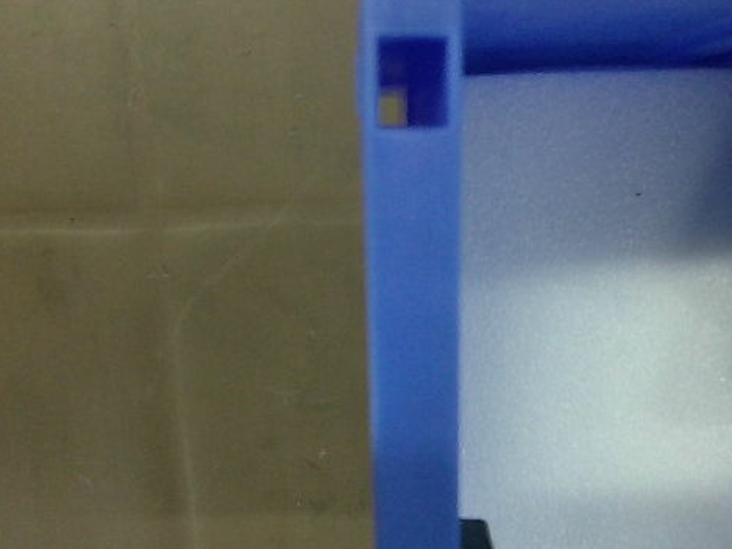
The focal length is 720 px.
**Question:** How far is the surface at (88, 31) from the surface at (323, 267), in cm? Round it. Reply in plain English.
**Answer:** ~14 cm

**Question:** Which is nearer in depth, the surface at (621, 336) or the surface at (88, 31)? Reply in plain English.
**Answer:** The surface at (621, 336) is closer.

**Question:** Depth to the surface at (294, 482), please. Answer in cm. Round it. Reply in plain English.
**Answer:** Looks like 35 cm.

